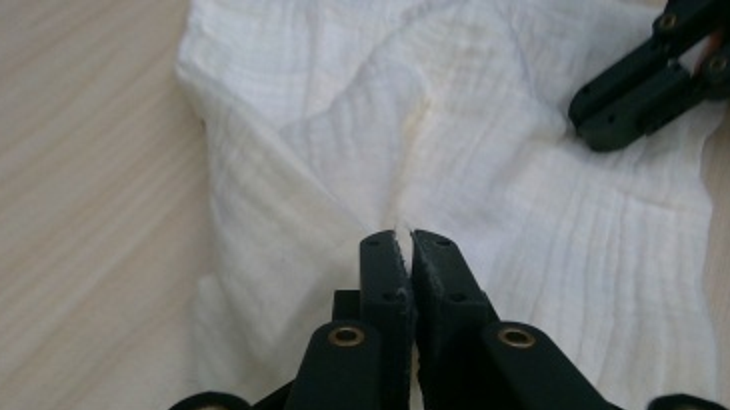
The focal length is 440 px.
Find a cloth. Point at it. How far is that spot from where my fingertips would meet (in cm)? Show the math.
Where the fingertips would meet: pixel (403, 269), depth ≈ 11.4 cm
Cloth: pixel (383, 105), depth ≈ 18.2 cm
Forward = object depth − fingertip depth = 18.2 − 11.4 = 6.8 cm
Right of the fingertips ≈ -0.3 cm
Down from the fingertips ≈ -6.4 cm
Straight-line distance = √(forward² + right² + down²) = √(6.8² + (-0.3)² + (-6.4)²) = 9.3 cm
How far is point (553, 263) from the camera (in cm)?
16.7
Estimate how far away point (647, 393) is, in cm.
14.5
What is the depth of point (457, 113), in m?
0.189
